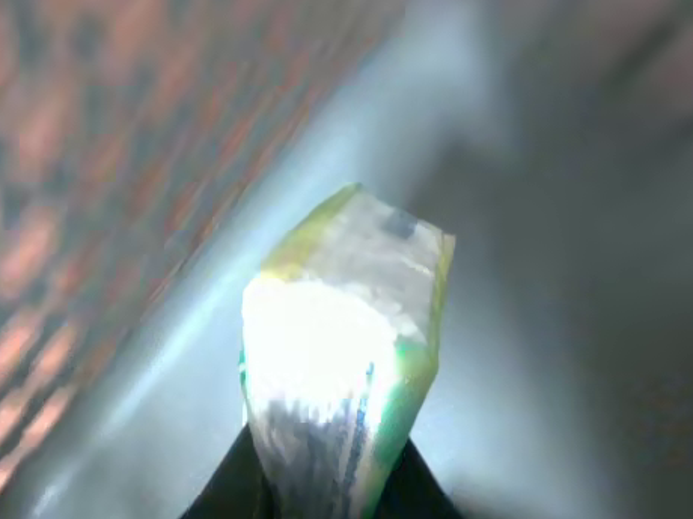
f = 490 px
<question>Length of the straight line joining point (618,434) and point (256,197) in centimetres? No need to be exact. Spell it out.</question>
<answer>eighteen centimetres</answer>
<question>Length of the straight line joining the basket at (550,321) and the green-edged packet at (347,336) in centimetres? No need to be exact. Spell it out.</question>
<answer>seventeen centimetres</answer>
<question>Length of the straight line joining point (36,414) and point (532,118) in centimetres? No need to be exact. Spell it out.</question>
<answer>twenty-five centimetres</answer>
<question>Length of the straight line joining point (62,327) and point (44,65) in centimetres? No need to be exact. Spell it out.</question>
<answer>ten centimetres</answer>
<question>Is it the basket at (550,321) or point (83,57) that's closer to the camera?</question>
<answer>point (83,57)</answer>
